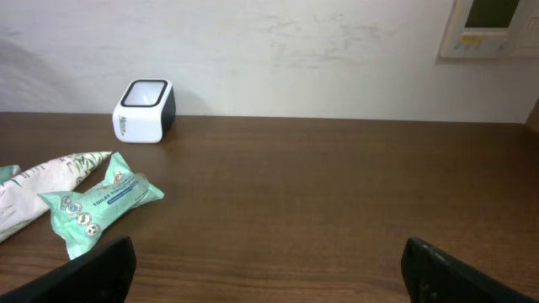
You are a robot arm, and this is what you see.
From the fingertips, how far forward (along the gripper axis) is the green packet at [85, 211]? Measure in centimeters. About 16.5 cm, forward only.
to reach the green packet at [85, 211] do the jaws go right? no
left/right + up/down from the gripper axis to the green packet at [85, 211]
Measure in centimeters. Shift 19.6 cm to the left and 11.0 cm down.
